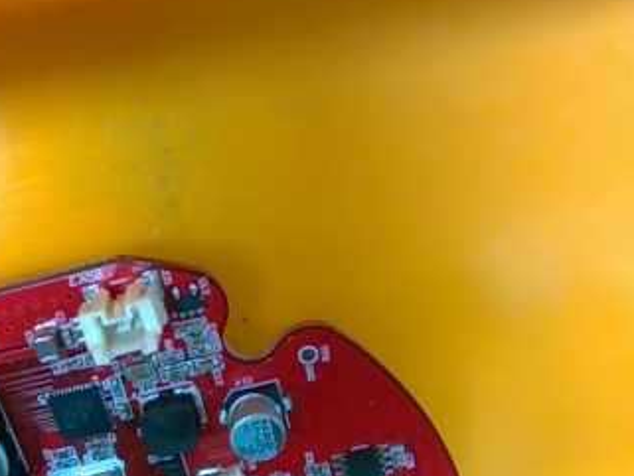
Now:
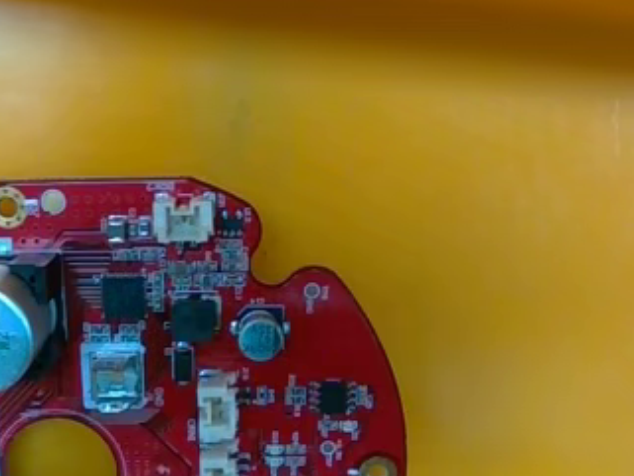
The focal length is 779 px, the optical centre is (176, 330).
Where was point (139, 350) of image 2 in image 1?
[117, 465]
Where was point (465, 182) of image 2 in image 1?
[474, 147]
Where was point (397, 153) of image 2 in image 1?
[380, 134]
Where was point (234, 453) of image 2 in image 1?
out of view
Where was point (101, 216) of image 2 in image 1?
[24, 329]
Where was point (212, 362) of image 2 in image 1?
[208, 460]
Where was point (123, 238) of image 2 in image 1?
[57, 352]
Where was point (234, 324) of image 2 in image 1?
[222, 414]
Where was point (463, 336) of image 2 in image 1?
[508, 327]
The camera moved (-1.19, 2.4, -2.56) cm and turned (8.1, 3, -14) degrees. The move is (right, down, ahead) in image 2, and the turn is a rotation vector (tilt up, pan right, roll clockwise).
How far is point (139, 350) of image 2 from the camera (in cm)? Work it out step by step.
Same point in image 1: (117, 465)
Lens distortion: small
Corrected for the turn = (117, 465) rotated by (-8.1, -3, 14) degrees = (27, 558)
Parallax in y = 558 - 350 = 208 px
Pixels from centre = 558 - 330 = 228 px
Depth = (focal length * move down - pixels from centre * move ahead) / parallax = (779 * 2.4 - 228 * (-2.56)) / 208 = (1869.6 - (-583.68)) / 208 = 2453.28 / 208 = 11.8 cm
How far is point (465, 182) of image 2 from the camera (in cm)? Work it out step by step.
Same point in image 1: (474, 147)
Lens distortion: small
Corrected for the turn = (474, 147) rotated by (-8.1, -3, 14) degrees = (445, 331)
Parallax in y = 331 - 182 = 149 px
Pixels from centre = 331 - 330 = 1 px
Depth = (focal length * move down - pixels from centre * move ahead) / parallax = (779 * 2.4 - 1 * (-2.56)) / 149 = (1869.6 - (-2.56)) / 149 = 1872.16 / 149 = 12.6 cm
